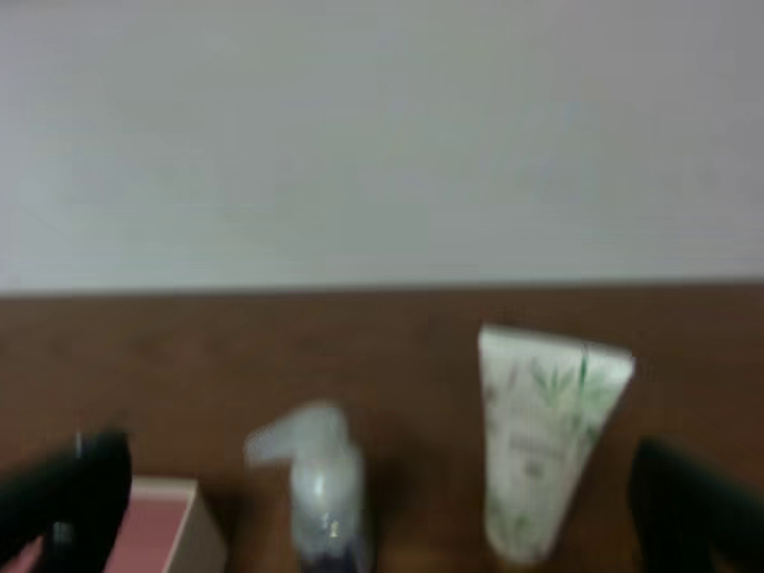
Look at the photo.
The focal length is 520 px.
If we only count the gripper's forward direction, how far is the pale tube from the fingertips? Around 14.9 centimetres to go.
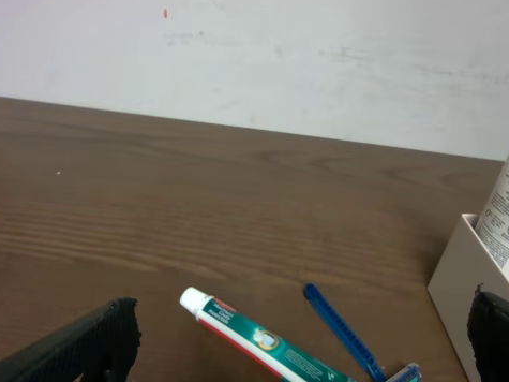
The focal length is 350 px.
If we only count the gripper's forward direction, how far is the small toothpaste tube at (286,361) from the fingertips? Around 9.7 centimetres to go.
